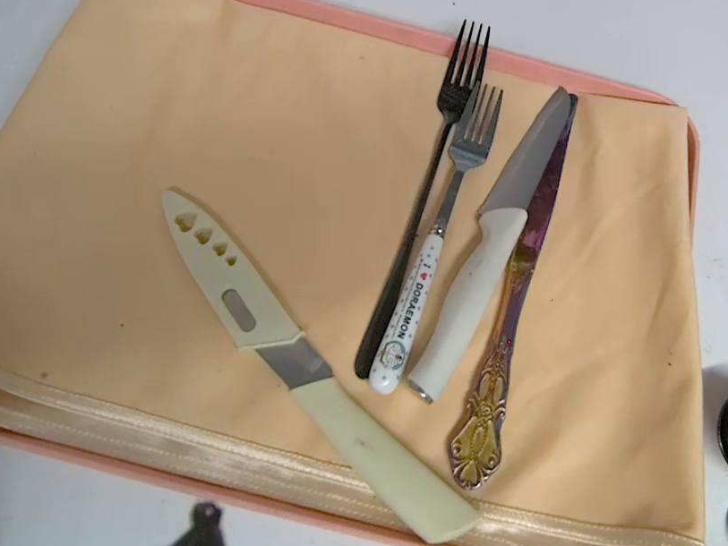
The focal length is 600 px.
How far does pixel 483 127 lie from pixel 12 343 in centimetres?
26.1

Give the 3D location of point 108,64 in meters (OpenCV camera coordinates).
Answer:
(-0.142, -0.116, 0.389)

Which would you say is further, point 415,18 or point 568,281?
point 415,18

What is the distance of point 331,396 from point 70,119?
210 mm

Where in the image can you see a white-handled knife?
(470,288)

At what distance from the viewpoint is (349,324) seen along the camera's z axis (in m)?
0.34

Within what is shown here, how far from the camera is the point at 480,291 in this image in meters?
0.32

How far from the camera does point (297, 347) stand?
1.081ft

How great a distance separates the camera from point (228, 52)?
1.299 ft

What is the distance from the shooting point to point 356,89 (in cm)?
37.9

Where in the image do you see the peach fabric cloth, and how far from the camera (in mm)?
(218, 94), 387 mm

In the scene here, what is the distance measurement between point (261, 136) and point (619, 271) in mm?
221

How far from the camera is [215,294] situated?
1.124ft

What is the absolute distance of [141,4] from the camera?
1.302ft

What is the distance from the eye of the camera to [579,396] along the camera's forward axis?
0.30 m

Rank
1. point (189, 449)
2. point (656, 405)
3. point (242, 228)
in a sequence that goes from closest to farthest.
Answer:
point (656, 405)
point (189, 449)
point (242, 228)

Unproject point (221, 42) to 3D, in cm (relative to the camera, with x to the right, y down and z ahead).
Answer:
(-8.4, -13.6, 39.8)

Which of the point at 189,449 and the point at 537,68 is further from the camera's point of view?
the point at 537,68

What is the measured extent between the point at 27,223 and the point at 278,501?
0.19 metres
